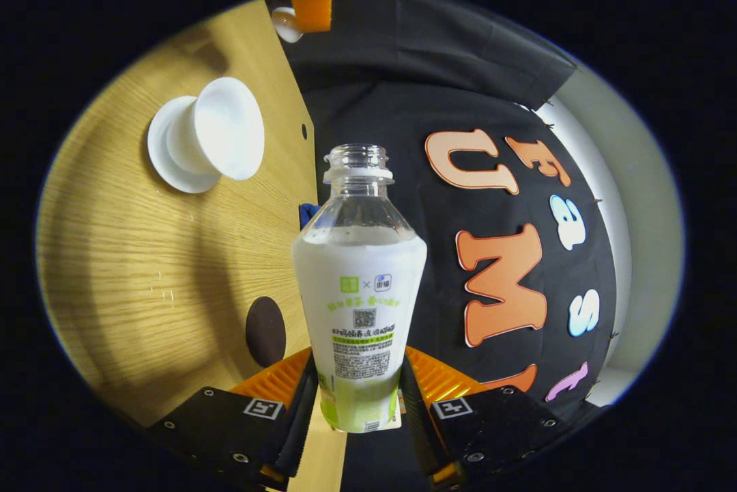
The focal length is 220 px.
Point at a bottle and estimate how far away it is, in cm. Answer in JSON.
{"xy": [358, 250], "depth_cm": 7.6}
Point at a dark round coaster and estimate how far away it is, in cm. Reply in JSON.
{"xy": [258, 330], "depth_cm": 21.7}
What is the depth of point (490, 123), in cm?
63.0
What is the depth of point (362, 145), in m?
0.083
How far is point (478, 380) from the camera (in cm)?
48.2
